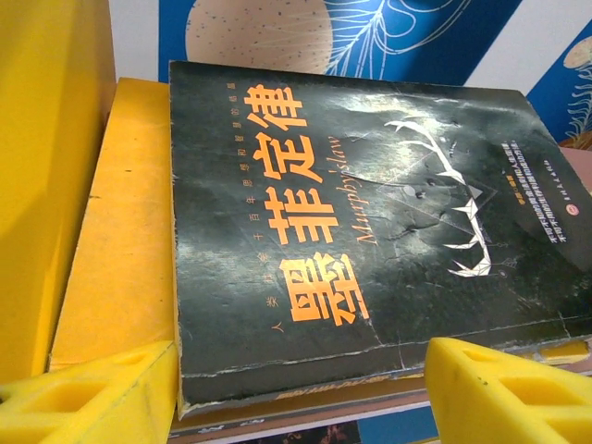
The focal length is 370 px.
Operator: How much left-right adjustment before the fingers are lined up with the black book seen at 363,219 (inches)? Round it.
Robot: right by 1 inch
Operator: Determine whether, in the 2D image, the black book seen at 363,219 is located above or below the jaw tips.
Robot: above
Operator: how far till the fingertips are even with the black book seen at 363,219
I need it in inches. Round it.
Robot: 3 inches
